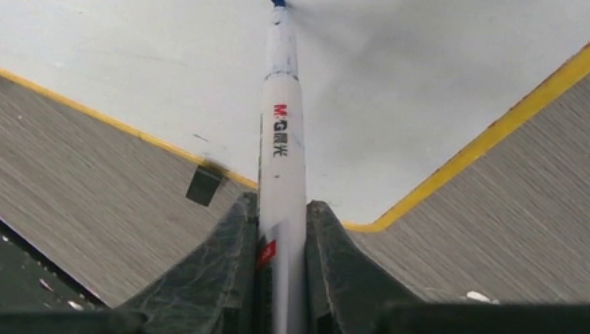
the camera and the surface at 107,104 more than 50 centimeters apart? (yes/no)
no
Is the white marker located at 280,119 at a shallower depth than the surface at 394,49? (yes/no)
yes
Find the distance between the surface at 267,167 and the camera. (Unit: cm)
12.4 centimeters
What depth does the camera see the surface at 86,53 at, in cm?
24.0 centimeters
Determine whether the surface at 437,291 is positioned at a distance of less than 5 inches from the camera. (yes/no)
no
